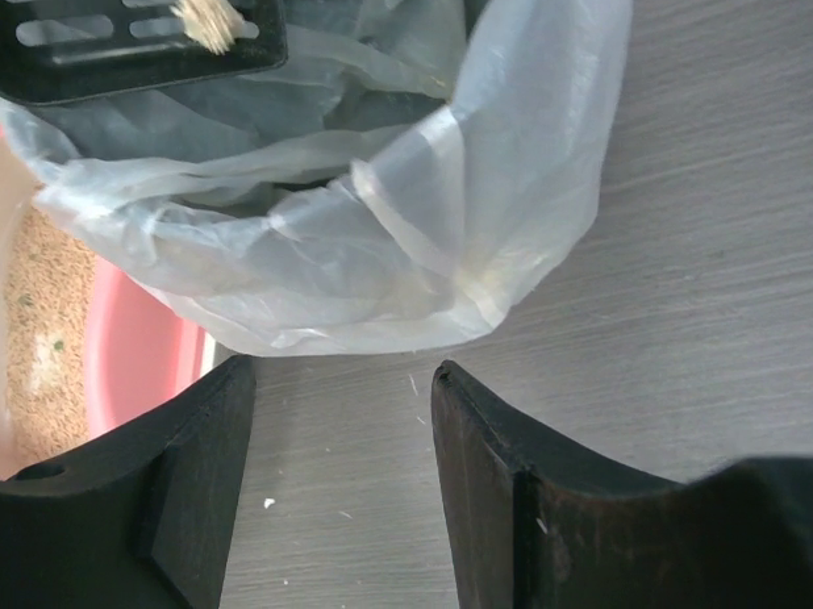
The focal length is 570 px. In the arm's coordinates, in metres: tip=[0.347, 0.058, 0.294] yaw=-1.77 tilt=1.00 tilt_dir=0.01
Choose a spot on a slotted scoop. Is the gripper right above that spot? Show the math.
Slotted scoop: pixel (65, 40)
Spot straight below the gripper: (461, 358)
Offset right in the picture ≈ -0.120 m
Offset up in the picture ≈ 0.124 m
Picture right, in the arm's axes = (cos(yaw), sin(yaw)) = (cos(-1.77), sin(-1.77)) = (-0.198, -0.980)
Picture up, in the arm's axes = (-sin(yaw), cos(yaw)) = (0.980, -0.198)
Move = offset right × picture right + offset up × picture up = -0.120 × (-0.198, -0.980) + 0.124 × (0.980, -0.198) = (0.145, 0.093) m
Target = tip + move = (0.347, 0.058) + (0.145, 0.093) = (0.492, 0.151) m
Length of the move = √(0.145² + 0.093²) = 0.172 m
Lined up (within 0.02 m)? 0.172 ≥ 0.02, so no
